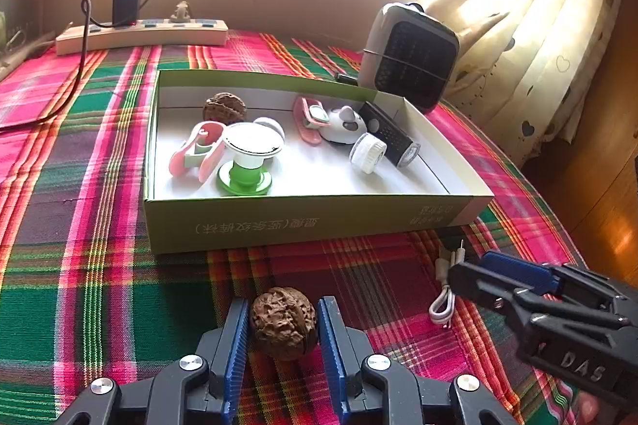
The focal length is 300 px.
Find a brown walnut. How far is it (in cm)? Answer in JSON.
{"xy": [284, 322], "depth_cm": 10.5}
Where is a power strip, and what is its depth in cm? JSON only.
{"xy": [142, 35], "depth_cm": 30.9}
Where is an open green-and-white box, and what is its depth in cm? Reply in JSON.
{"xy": [312, 218], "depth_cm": 14.3}
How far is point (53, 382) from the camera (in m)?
0.083
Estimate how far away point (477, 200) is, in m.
0.184
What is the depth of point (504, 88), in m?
0.573
